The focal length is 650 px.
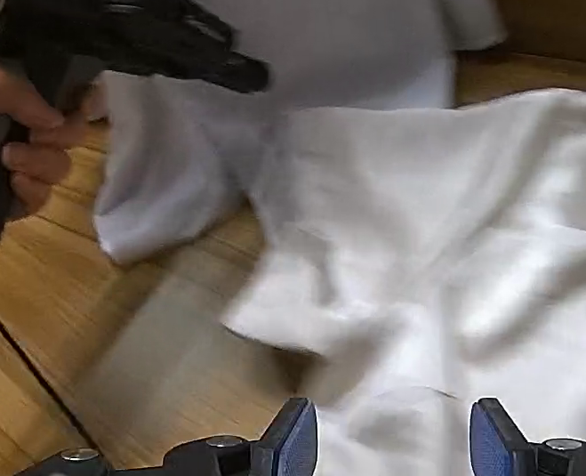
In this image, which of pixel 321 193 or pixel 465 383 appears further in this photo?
pixel 321 193

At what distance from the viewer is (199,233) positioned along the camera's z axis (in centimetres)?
43.7

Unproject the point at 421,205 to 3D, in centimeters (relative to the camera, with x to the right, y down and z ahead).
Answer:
(7.1, -1.8, 36.3)

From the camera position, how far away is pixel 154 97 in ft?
1.52

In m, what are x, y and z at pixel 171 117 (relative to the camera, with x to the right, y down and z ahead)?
(-0.087, -0.084, 0.460)

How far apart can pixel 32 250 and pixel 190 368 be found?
221mm

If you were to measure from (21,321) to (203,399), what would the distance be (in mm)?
188

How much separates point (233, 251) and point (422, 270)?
0.439 feet

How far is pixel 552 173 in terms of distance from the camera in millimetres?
326

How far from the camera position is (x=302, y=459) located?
0.11m

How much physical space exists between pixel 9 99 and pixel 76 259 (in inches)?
8.47

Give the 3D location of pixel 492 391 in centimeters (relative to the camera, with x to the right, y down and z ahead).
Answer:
(8.6, 6.7, 27.6)

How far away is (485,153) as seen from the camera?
374 mm

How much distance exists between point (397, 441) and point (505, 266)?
100mm

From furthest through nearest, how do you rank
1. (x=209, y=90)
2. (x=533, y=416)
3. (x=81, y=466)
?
1. (x=209, y=90)
2. (x=533, y=416)
3. (x=81, y=466)

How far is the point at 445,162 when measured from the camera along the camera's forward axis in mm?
386

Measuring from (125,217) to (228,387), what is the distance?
0.597 ft

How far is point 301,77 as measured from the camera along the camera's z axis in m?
0.43

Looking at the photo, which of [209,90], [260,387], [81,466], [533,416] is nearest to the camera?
[81,466]

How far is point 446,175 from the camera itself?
0.38m

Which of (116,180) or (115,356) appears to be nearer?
(115,356)

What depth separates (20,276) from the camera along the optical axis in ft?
1.62
